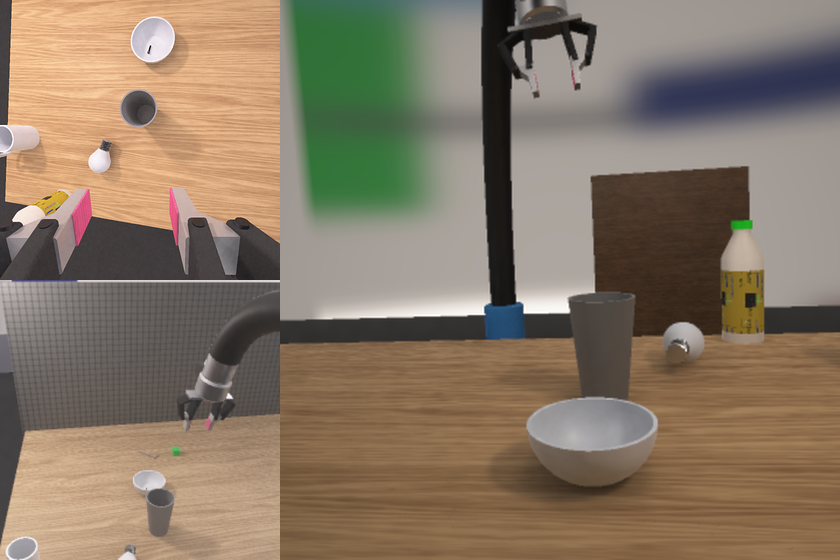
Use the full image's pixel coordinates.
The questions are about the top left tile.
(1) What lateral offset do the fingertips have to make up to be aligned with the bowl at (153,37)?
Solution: 2.7 centimeters to the right.
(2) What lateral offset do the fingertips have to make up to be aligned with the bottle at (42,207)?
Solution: 21.3 centimeters to the left.
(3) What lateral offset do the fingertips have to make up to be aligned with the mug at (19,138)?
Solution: 29.6 centimeters to the left.
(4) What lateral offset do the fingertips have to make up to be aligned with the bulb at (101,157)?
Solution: 9.5 centimeters to the left.
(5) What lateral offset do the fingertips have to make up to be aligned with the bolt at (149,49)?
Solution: 1.6 centimeters to the right.
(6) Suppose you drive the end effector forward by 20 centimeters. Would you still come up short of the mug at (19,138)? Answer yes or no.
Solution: yes
